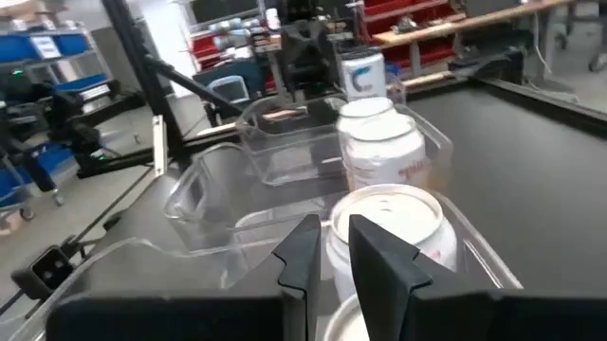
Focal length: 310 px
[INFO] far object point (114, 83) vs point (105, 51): Point (105, 51).
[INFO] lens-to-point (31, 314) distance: 344 mm.
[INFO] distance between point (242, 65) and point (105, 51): 2582 mm.
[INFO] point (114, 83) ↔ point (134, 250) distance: 654 mm.
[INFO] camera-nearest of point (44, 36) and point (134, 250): Point (134, 250).
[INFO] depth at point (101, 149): 807 mm.
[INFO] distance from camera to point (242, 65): 2546 mm.
